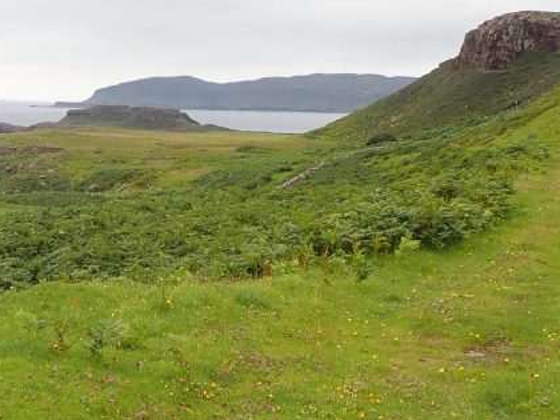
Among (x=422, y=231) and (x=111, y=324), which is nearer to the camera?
(x=111, y=324)

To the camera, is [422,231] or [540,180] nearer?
[422,231]

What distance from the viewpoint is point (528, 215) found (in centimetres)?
3522

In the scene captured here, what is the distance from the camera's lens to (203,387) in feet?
51.9

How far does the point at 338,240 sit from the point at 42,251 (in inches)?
726

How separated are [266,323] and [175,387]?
16.9 feet

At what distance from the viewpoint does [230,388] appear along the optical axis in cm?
1602

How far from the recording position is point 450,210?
31352 mm

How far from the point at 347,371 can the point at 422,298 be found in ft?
23.0

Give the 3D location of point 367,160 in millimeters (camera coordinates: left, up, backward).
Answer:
(-8126, 4767, -74315)

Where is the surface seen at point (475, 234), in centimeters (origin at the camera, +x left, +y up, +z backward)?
(-773, -108, -3162)

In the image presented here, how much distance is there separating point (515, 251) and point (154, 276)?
13841 mm

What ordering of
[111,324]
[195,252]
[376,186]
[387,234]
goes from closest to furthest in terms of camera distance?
[111,324] < [387,234] < [195,252] < [376,186]

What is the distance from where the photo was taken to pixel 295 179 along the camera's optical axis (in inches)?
2849

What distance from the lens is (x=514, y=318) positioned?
21.9 metres

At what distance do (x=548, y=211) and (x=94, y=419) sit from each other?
91.6 ft

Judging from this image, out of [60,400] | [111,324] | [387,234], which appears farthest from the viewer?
[387,234]

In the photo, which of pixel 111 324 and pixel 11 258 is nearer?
pixel 111 324

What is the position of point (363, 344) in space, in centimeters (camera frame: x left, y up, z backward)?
(-209, -362, -1956)

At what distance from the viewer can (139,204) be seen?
6085 cm

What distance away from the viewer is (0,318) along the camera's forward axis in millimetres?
18151

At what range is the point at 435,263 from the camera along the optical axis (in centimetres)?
2813

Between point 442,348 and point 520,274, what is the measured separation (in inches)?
317
